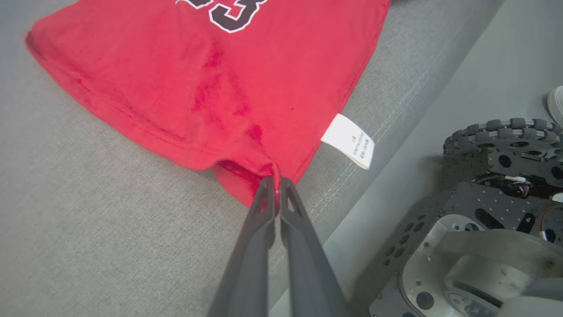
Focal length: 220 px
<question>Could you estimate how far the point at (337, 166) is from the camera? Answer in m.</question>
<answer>Its depth is about 0.192 m.</answer>
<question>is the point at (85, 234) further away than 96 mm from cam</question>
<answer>Yes.</answer>
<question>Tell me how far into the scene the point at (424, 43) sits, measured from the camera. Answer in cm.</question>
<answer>I'd estimate 23.5 cm.</answer>
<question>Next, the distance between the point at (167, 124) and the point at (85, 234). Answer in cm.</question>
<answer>Looks like 11.0 cm.</answer>
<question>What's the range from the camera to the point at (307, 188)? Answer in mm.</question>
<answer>About 184 mm.</answer>
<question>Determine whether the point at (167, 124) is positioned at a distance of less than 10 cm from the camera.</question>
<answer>No.</answer>
